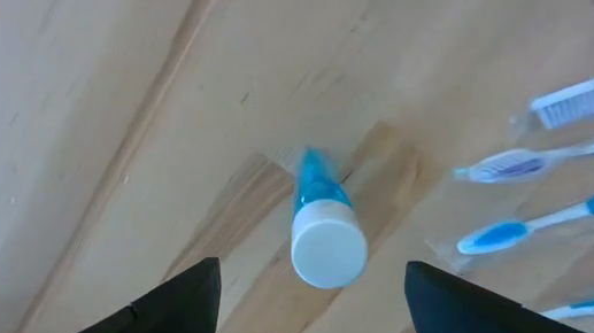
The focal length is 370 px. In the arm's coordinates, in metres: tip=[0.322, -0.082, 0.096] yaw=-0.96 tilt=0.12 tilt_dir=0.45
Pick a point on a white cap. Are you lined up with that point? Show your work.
White cap: at (329, 244)
Spot straight below the gripper: (314, 275)
Offset right in the image ≈ 0.005 m
Offset up in the image ≈ 0.010 m
Image right, in the arm's axes = (cos(yaw), sin(yaw)) = (cos(-0.96), sin(-0.96)) = (0.574, -0.819)
Image up, in the arm's axes = (-sin(yaw), cos(yaw)) = (0.819, 0.574)
Move = offset right · image right + offset up · image up = 0.005 · (0.574, -0.819) + 0.010 · (0.819, 0.574) = (0.011, 0.002) m
Target = tip + move = (0.322, -0.082) + (0.011, 0.002) = (0.333, -0.080) m
Length of the move = √(0.011² + 0.002²) = 0.011 m
Lined up (within 0.02 m)? 0.011 < 0.02, so yes
